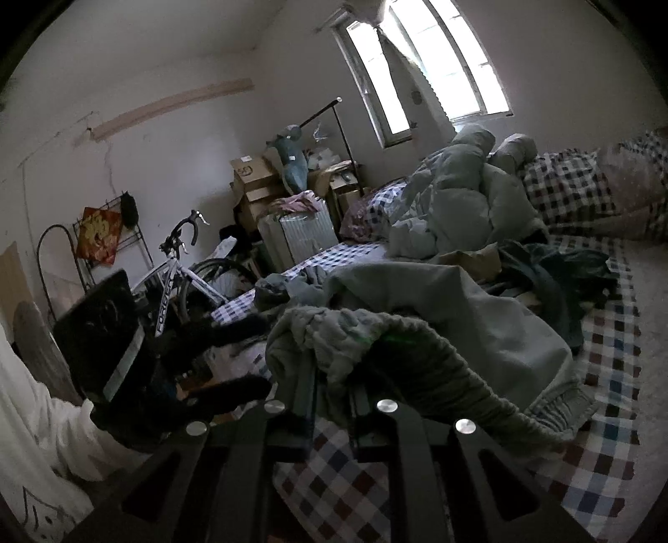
Of the two, the spot at (446, 236) and the spot at (130, 240), the one nearest the camera is the spot at (446, 236).
The camera's distance to the spot at (345, 251) comes out to 3.9 ft.
In camera coordinates, the spot at (321, 229) has a depth of 5.5 ft.
The distance of the spot at (345, 251) from the spot at (130, 240) is about 5.9 ft.
The straight-line distance between the spot at (446, 236) and the spot at (321, 229) is 3.7 ft.
Taking depth into account, the spot at (370, 222) and the spot at (383, 146) are 2.7 ft apart.
The camera sees the spot at (370, 222) at a depth of 3.9 ft.
The spot at (317, 200) sits 5.4 ft from the camera.
